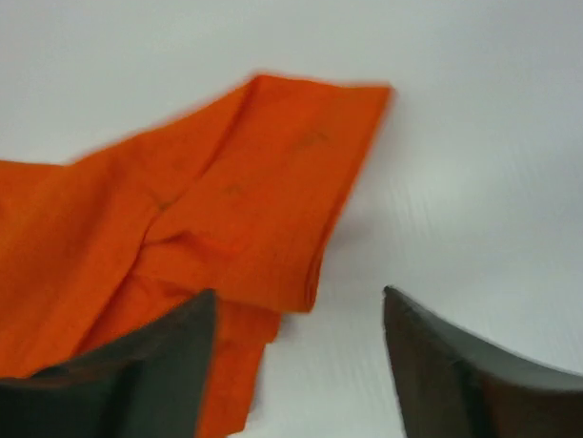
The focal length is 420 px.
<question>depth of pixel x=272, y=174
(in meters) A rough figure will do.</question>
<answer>0.25 meters</answer>
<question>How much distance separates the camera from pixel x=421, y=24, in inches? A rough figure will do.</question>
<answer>10 inches</answer>
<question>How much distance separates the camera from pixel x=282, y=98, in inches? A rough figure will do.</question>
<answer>10 inches</answer>
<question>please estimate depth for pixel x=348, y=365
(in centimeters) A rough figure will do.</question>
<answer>24 centimeters</answer>
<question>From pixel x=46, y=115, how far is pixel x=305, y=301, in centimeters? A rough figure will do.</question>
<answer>21 centimeters</answer>
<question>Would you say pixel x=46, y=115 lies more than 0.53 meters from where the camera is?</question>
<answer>No</answer>
